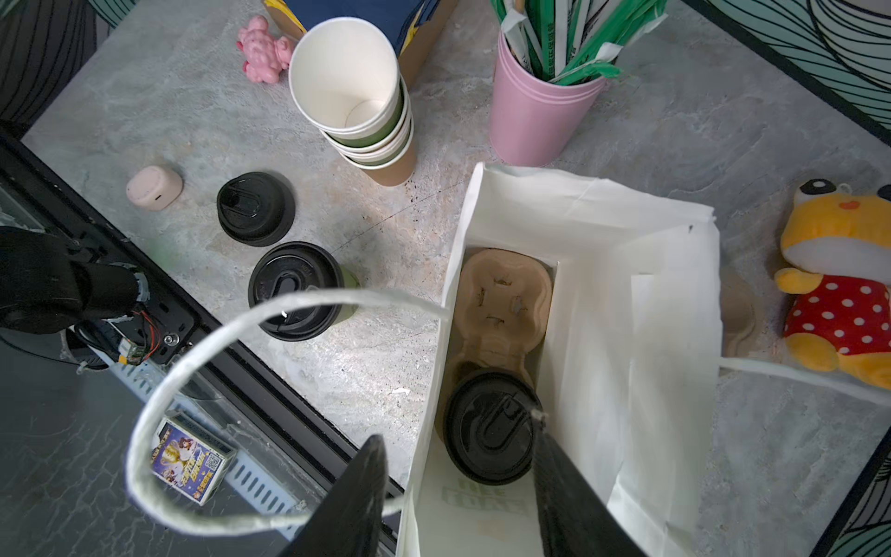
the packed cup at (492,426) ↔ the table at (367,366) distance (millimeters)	199
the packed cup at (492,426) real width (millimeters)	74
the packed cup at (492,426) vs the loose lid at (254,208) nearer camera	packed cup
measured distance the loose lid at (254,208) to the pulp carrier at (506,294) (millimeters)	327
